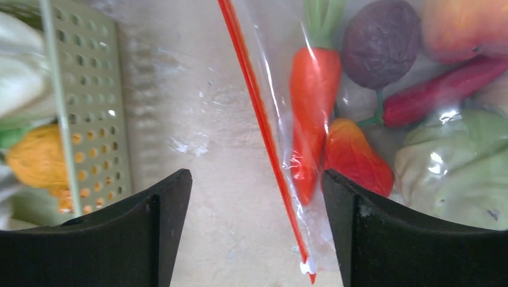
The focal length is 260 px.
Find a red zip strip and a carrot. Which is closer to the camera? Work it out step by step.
Red zip strip: pixel (249, 70), depth: about 23.9 cm
Carrot: pixel (316, 71), depth: about 19.8 cm
Compare the depths: 19.8 < 23.9
Closer to the camera: carrot
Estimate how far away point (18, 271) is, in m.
0.047
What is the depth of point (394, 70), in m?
0.183
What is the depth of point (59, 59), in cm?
17.3
